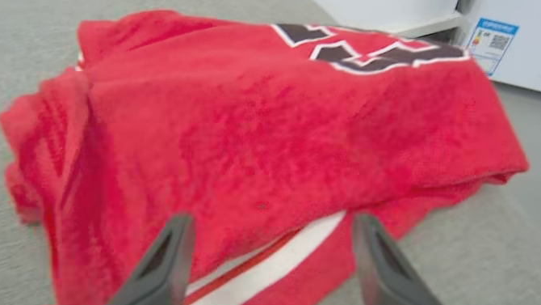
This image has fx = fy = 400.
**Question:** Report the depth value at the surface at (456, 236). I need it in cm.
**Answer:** 17.7

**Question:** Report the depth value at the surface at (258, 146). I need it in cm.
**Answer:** 16.3

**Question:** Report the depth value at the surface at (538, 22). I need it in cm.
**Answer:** 71.7

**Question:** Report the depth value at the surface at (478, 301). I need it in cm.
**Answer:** 15.4

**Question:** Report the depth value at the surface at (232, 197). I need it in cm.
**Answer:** 15.2

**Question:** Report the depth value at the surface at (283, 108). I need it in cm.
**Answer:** 16.9

